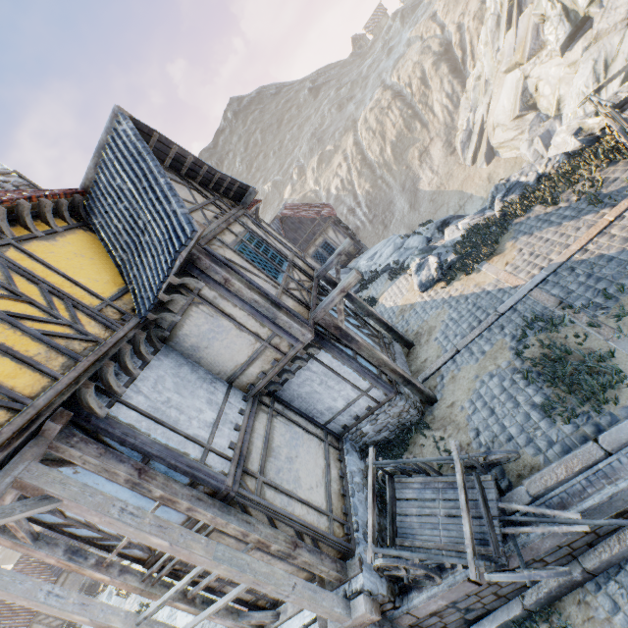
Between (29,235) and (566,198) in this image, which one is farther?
(566,198)

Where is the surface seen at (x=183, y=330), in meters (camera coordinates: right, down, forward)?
(-2.83, 0.35, 6.84)

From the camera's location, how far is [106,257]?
6.94 metres

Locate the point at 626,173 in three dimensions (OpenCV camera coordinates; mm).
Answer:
(7799, -3514, 7836)

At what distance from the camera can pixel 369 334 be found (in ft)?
32.4

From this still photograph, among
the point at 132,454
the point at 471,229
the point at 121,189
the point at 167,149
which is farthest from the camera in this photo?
the point at 471,229

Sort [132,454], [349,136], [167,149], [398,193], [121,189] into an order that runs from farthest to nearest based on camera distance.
[349,136]
[398,193]
[167,149]
[121,189]
[132,454]

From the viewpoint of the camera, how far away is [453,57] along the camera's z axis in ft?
141

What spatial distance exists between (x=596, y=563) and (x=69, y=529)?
30.9ft

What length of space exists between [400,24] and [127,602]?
97.5 metres

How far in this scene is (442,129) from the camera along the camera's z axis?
4075 cm

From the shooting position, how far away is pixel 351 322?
9648 mm

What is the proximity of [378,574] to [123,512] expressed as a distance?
188 inches

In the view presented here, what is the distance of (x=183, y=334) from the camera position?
689cm

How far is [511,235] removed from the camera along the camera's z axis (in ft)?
32.7

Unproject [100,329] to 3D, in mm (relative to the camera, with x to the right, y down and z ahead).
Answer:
(-3680, 262, 5414)

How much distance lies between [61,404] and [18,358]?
89 centimetres

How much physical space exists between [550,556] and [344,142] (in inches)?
2615

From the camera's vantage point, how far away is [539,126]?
26.9 metres

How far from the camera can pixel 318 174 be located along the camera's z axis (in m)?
63.5

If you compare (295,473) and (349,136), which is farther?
(349,136)

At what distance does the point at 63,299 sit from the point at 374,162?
172 feet

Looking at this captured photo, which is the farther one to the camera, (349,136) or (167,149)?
(349,136)
